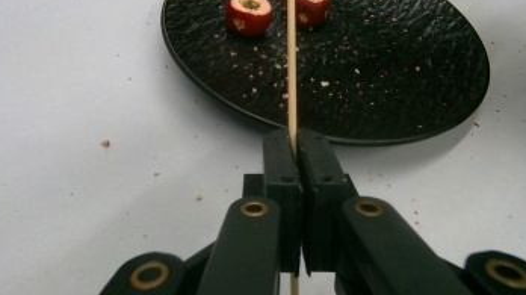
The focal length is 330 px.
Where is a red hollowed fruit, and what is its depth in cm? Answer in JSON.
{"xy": [248, 15], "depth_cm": 19.9}
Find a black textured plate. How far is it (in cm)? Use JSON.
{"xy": [393, 61], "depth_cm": 21.3}
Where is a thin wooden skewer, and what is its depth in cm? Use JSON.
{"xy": [292, 133], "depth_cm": 10.4}
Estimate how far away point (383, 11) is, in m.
0.248
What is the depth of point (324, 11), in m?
0.222
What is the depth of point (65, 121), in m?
0.170
